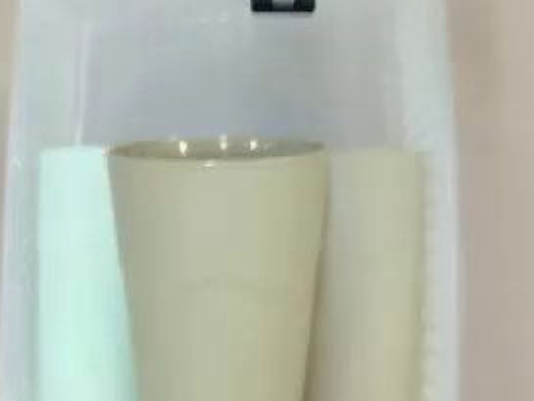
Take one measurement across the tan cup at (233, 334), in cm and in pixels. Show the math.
Real span ≈ 6.8 cm
Endpoints: (132, 334), (310, 334)
Apparent span = 310 - 132 = 178 px
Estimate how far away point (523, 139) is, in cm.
39.0
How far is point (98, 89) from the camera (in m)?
0.44
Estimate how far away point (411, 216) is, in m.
0.28
